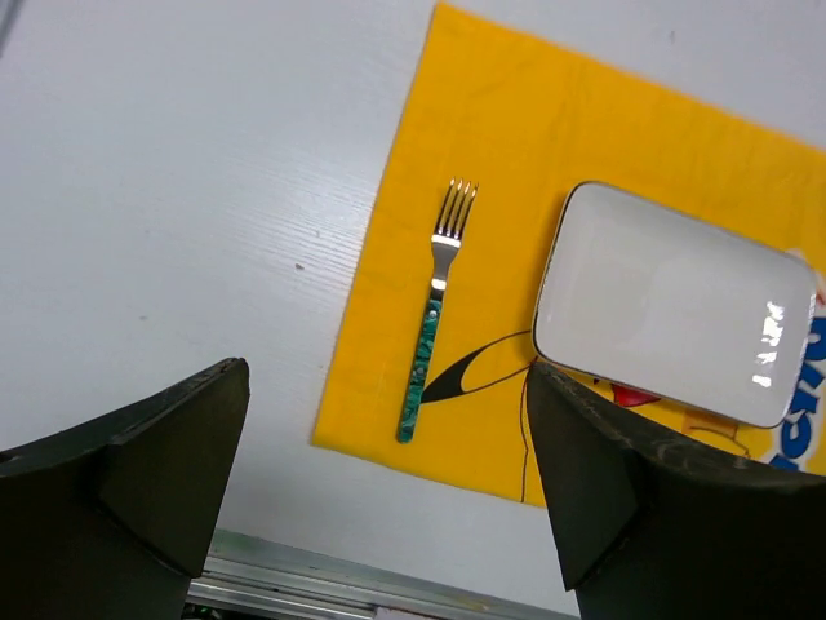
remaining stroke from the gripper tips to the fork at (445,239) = 23.0 cm
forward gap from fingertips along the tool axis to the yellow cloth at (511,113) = 32.6 cm
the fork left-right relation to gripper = right
